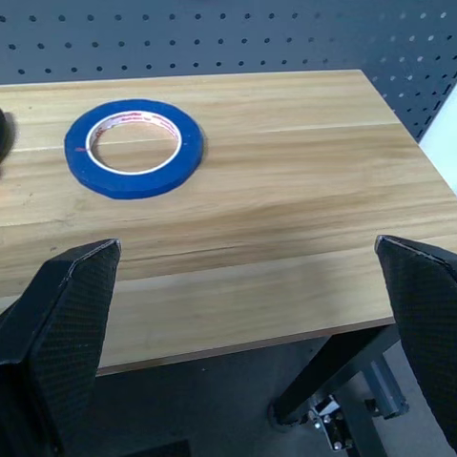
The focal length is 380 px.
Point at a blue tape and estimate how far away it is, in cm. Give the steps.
Pixel: (110, 182)
Endpoints: (65, 149), (202, 149)
Apparent size = 202 - 65 = 137 px
Real size ≈ 10.9 cm
Depth = focal length * real size / apparent size = 380 * 10.9 / 137 = 30.2 cm
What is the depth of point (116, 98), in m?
0.359
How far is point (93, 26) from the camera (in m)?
0.339
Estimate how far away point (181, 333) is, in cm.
22.1
